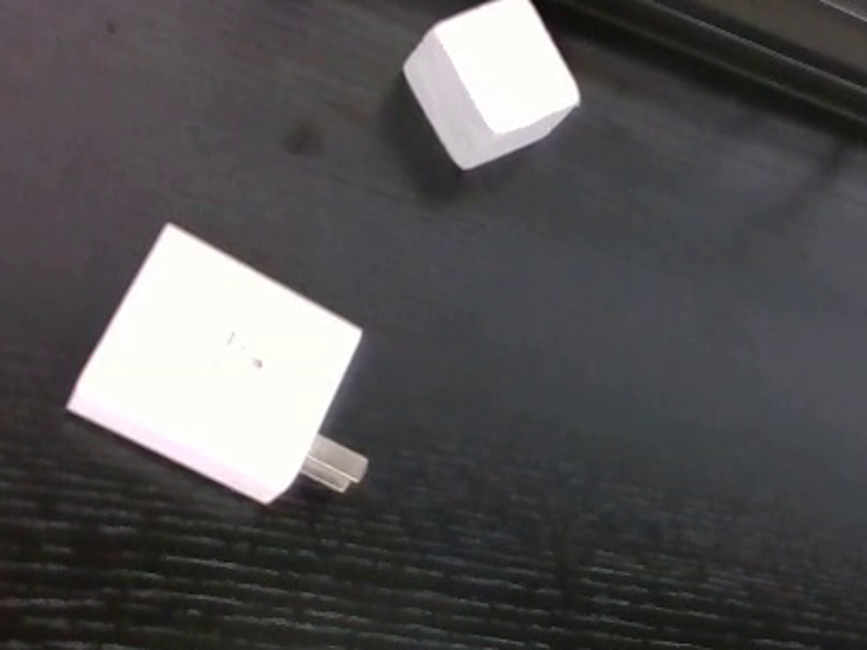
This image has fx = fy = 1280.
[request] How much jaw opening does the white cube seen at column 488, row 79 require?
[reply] about 4.5 centimetres
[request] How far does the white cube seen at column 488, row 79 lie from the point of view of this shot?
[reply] about 37.4 centimetres
